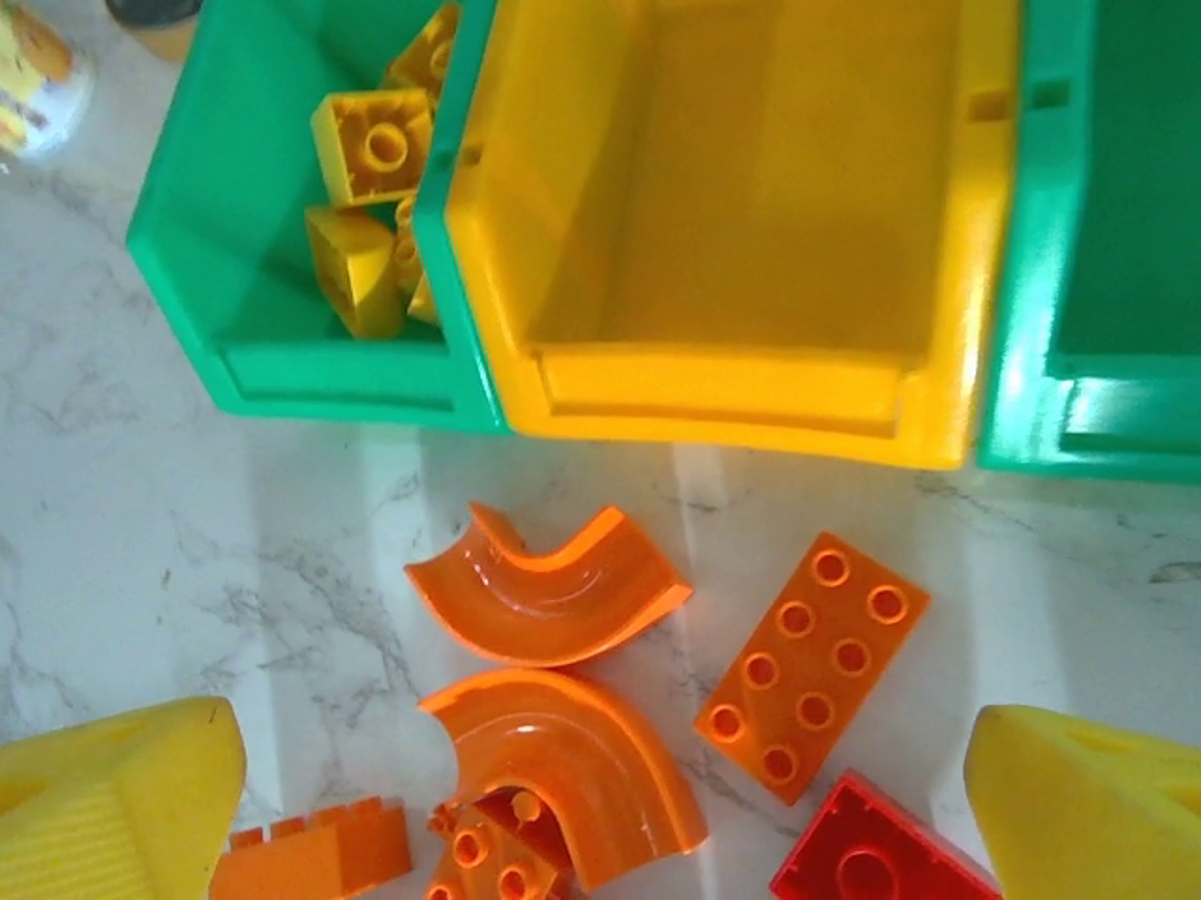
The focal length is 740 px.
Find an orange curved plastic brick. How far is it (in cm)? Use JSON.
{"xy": [556, 608], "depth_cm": 21.5}
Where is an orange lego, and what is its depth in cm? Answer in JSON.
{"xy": [819, 651], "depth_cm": 18.6}
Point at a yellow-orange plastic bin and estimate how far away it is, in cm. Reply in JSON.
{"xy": [727, 210], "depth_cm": 23.6}
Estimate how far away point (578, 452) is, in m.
0.239
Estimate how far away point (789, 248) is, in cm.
22.5
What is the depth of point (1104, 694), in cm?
17.2
